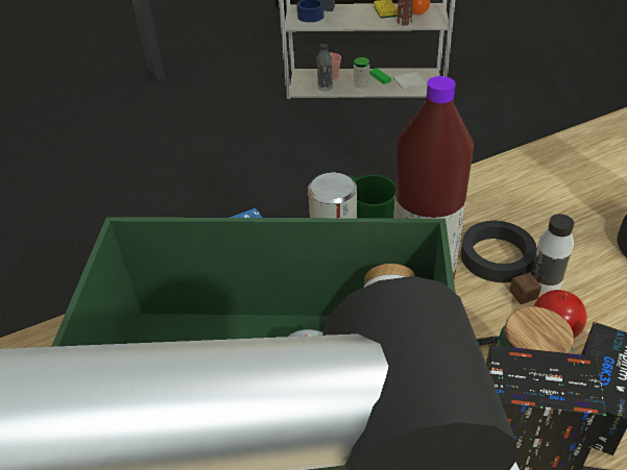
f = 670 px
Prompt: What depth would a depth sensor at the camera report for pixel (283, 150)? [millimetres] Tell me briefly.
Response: Depth: 2348 mm.

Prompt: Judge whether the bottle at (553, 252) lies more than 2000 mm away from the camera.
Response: Nope.

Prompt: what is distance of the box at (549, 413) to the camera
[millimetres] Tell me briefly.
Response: The depth is 587 mm.

